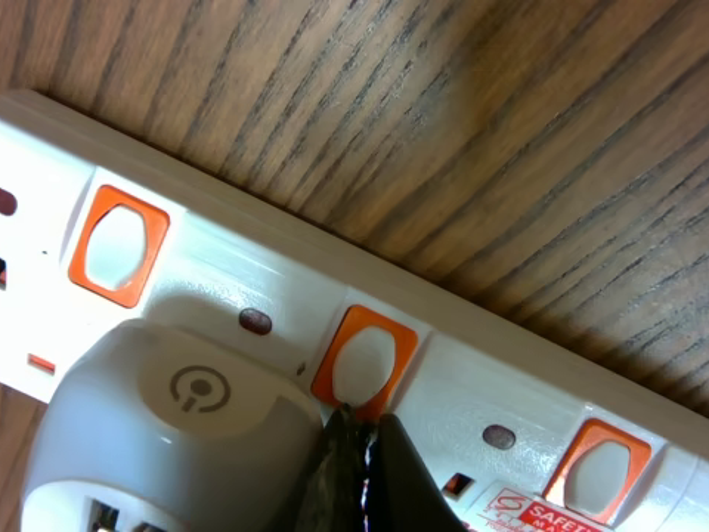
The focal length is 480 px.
**What's the 3D distance the surface at <175, 157> to the surface at <435, 45>? In mm, please.**
approx. 63 mm

**Along the viewing direction, how far away is the surface at <435, 45>? In mm, please.**
approx. 90 mm

**How far away from the viewer does the surface at <65, 123> sit? In mm, please.**
approx. 103 mm

**What's the distance between the surface at <70, 111> and the surface at <383, 89>? In mm, please.**
approx. 70 mm

